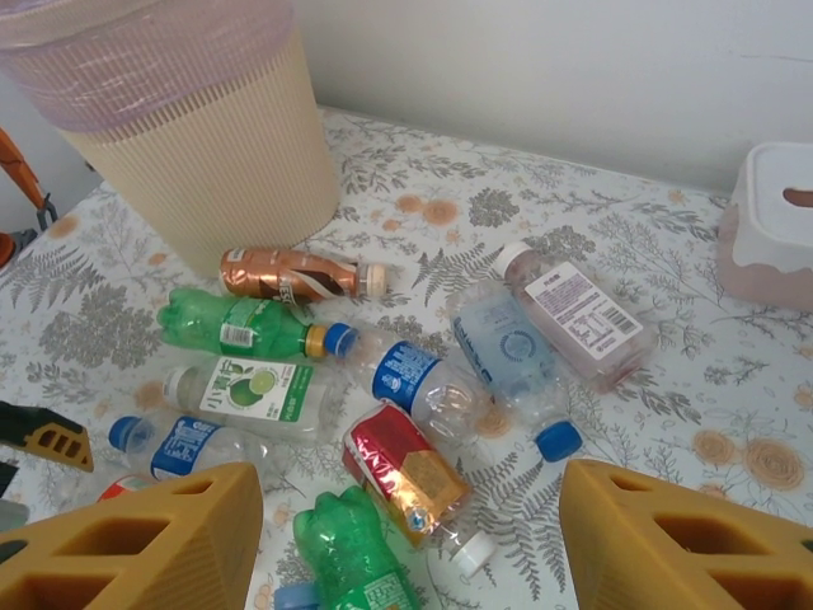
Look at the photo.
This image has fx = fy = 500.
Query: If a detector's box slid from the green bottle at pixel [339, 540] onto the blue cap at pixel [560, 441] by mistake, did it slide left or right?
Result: right
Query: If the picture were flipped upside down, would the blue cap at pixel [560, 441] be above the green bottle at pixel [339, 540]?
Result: no
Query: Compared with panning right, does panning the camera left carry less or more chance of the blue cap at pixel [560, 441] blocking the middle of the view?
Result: less
